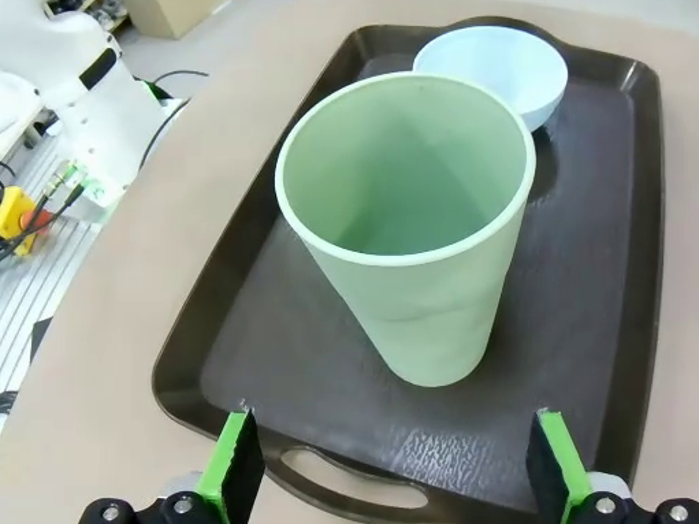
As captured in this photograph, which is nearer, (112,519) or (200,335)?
(112,519)

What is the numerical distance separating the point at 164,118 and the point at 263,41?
0.21 m

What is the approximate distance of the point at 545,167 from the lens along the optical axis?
345 millimetres

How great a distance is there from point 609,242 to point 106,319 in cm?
38.0

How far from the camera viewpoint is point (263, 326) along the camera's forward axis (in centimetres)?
32.6

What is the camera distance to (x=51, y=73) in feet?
1.55

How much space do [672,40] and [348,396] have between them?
47.9 cm

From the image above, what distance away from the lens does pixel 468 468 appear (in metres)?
0.25

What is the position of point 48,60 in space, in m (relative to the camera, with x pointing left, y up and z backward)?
(0.343, 0.229, -0.460)

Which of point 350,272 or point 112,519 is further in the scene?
point 350,272

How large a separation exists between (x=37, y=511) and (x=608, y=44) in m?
0.65

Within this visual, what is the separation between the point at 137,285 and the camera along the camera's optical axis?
0.38 meters

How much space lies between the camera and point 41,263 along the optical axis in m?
0.63

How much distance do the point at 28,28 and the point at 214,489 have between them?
53.8 centimetres

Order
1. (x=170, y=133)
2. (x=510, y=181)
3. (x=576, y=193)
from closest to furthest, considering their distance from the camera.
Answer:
(x=510, y=181) → (x=576, y=193) → (x=170, y=133)

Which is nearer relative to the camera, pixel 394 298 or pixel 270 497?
pixel 394 298

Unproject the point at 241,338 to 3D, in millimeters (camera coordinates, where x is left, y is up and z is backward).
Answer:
(72, -51, -324)

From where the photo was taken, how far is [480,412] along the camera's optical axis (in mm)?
266

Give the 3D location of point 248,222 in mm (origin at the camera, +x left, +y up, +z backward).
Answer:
(73, 29, -354)

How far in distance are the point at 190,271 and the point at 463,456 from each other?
0.24 meters

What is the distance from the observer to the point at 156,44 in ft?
7.74

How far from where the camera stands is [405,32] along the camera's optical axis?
44.2 centimetres

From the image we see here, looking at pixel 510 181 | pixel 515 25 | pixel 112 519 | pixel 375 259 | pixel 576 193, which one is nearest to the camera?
pixel 112 519
